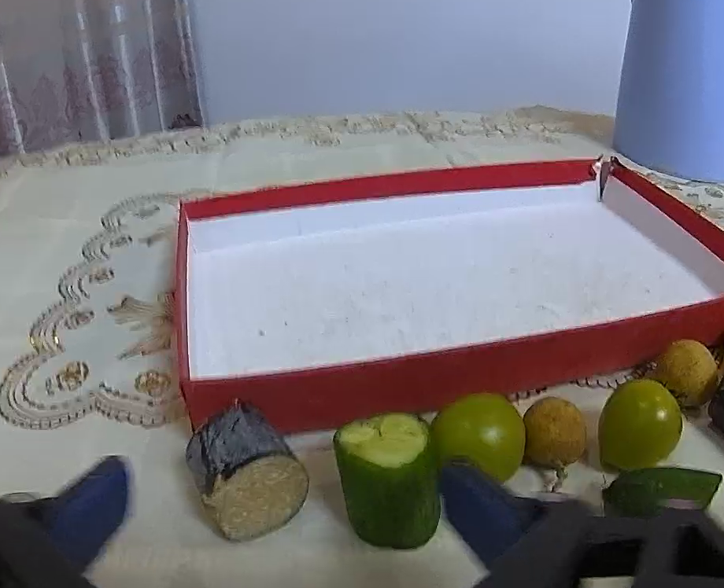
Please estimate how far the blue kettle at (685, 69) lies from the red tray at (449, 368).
0.462 m

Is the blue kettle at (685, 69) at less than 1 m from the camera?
Yes

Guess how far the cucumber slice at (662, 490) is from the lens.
0.168 m

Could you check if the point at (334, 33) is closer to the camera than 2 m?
Yes

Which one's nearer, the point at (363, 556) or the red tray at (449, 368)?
The point at (363, 556)

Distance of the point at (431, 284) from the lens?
0.326 m

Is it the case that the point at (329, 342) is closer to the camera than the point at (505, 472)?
No

